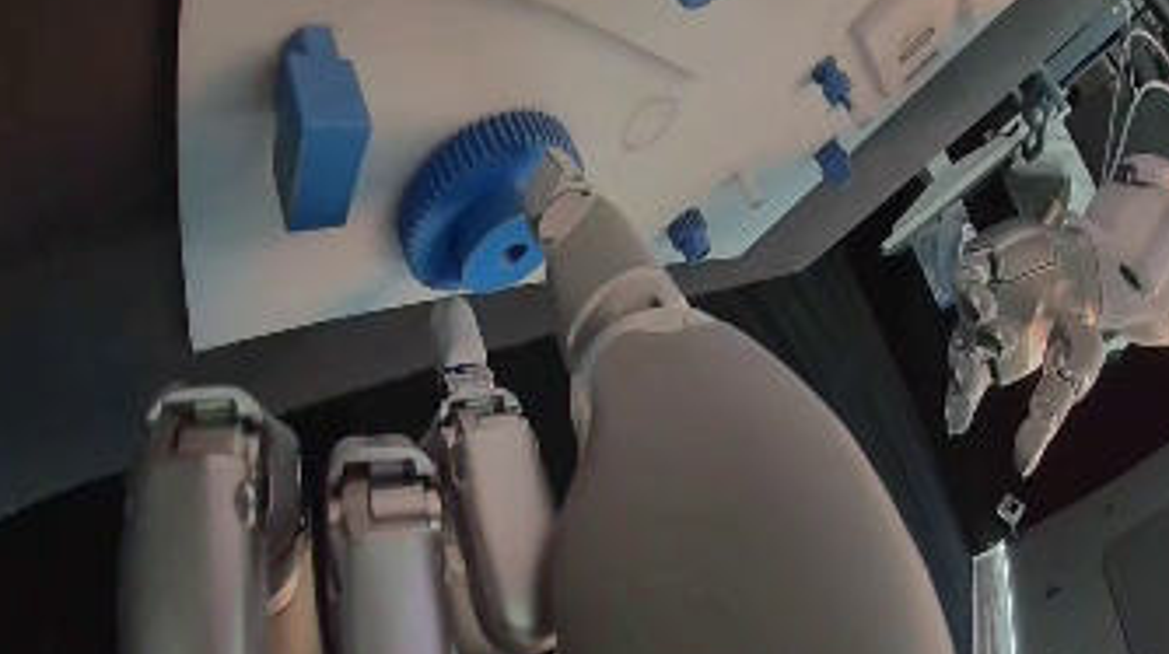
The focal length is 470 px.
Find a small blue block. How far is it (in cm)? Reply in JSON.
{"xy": [320, 124], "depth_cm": 6.2}
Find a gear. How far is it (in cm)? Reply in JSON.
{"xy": [484, 204], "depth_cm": 12.2}
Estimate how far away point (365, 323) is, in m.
0.17
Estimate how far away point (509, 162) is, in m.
0.12
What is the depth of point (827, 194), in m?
0.39
